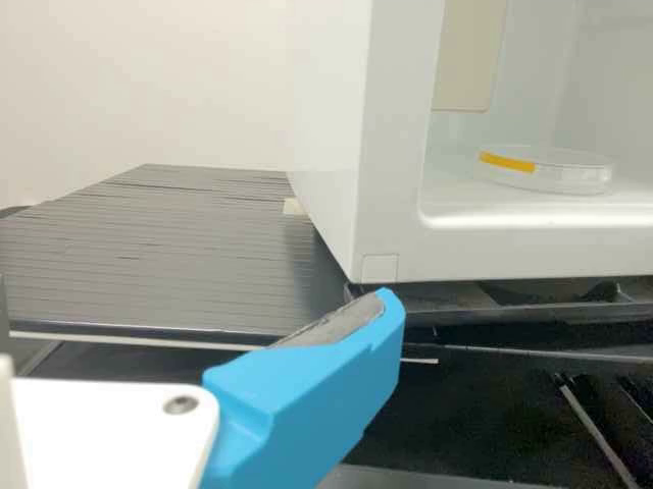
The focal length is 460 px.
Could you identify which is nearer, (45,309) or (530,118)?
(45,309)

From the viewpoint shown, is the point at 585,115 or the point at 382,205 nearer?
the point at 382,205

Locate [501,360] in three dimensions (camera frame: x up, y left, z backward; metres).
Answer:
(-0.062, -0.093, -0.245)

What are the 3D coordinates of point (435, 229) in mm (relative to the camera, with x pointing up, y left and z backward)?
(7, -55, -234)

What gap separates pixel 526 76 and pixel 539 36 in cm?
4.1

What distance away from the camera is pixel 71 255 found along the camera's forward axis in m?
0.37

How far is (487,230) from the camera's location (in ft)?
0.78

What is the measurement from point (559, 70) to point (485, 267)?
36.2 cm

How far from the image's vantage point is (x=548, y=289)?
0.883ft

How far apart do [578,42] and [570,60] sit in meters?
0.02

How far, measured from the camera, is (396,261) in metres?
0.24

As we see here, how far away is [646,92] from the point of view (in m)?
0.41

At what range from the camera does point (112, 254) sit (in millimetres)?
376

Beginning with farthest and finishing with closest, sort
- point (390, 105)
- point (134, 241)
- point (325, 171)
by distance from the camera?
point (134, 241), point (325, 171), point (390, 105)

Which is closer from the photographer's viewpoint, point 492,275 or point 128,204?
point 492,275

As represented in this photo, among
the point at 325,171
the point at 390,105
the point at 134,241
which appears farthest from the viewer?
the point at 134,241

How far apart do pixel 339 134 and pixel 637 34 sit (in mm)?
347

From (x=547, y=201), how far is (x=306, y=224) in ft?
0.81

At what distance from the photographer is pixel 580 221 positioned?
0.24 meters

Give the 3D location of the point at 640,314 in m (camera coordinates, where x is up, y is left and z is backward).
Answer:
(-0.040, -0.179, -0.263)

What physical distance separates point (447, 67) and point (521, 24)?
0.285ft

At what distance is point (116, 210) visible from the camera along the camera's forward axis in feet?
1.64

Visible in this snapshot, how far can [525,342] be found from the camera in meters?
0.25
